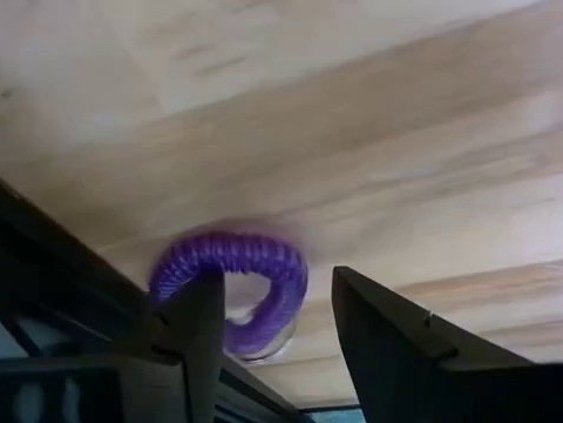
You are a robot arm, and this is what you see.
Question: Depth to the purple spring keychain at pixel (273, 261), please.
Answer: 9.5 centimetres.

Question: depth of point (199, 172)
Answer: About 7.9 centimetres from the camera.

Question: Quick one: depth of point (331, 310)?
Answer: About 14.7 centimetres from the camera.

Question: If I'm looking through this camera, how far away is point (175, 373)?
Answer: Point (175, 373) sits about 5.5 centimetres away.

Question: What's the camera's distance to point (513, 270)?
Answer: It's about 13.4 centimetres away.

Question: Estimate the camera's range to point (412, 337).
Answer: Roughly 6.8 centimetres from the viewpoint.

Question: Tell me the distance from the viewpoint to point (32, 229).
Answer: 8.3 centimetres from the camera.

